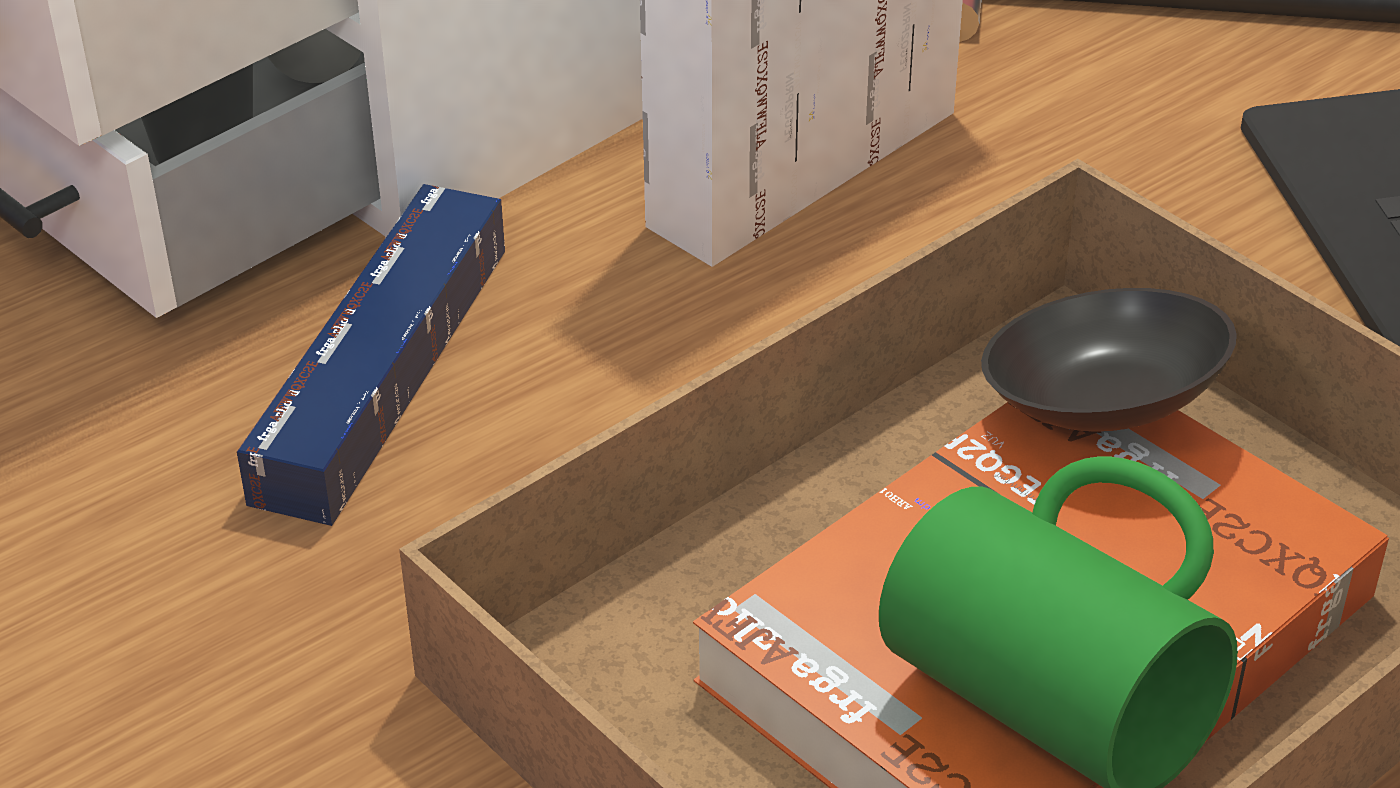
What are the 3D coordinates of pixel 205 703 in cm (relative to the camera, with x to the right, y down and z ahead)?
(-20.5, 12.8, 98.6)

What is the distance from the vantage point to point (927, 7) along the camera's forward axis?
1.235m

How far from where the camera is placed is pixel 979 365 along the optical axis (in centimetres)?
114.0

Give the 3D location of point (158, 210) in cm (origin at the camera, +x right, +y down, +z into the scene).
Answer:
(-25.3, -8.6, 111.5)

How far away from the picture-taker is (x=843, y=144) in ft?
4.061

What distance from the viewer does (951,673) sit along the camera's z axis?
894mm

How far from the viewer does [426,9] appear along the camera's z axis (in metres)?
1.143

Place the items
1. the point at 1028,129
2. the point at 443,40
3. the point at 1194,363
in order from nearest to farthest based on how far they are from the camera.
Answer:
the point at 1194,363
the point at 443,40
the point at 1028,129

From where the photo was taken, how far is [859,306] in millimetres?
1072

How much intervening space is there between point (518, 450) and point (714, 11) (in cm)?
22.3

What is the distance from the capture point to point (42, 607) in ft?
3.371

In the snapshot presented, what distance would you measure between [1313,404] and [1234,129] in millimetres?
253

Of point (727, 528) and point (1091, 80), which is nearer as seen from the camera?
point (727, 528)

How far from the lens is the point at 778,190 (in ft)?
3.981

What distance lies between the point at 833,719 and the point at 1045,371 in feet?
0.747

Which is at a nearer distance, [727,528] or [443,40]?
[727,528]

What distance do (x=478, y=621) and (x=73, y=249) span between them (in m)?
0.383
